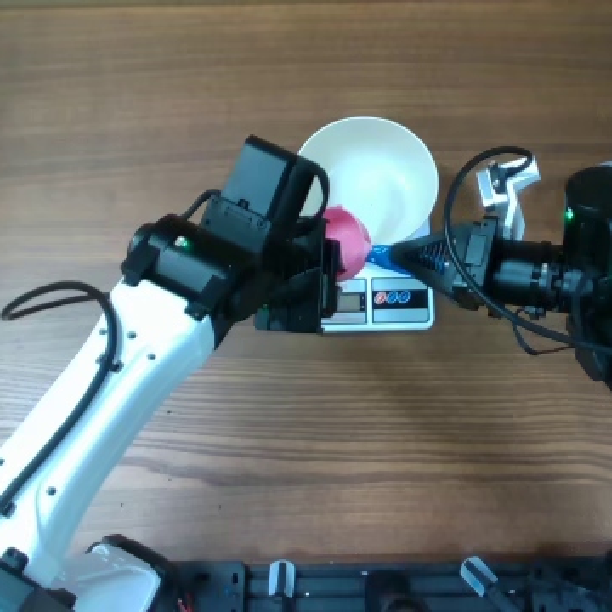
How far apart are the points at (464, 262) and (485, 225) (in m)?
0.040
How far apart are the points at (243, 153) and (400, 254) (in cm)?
21.1
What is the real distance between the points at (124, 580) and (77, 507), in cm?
21.1
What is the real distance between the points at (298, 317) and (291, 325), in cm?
1.0
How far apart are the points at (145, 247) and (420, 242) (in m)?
0.281
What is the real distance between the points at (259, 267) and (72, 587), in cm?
24.9
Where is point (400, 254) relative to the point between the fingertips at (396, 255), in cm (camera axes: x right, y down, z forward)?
0.3, -0.1, -0.9
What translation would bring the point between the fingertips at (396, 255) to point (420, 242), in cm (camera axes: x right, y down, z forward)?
2.0, -1.1, -1.6
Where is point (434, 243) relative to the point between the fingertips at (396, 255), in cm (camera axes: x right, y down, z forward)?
3.2, -0.9, -2.5
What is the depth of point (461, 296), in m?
0.661
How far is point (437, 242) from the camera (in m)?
0.687
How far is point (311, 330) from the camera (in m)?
0.660
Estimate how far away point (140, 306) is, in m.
0.476
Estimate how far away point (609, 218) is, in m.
0.552
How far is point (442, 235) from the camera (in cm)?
68.6
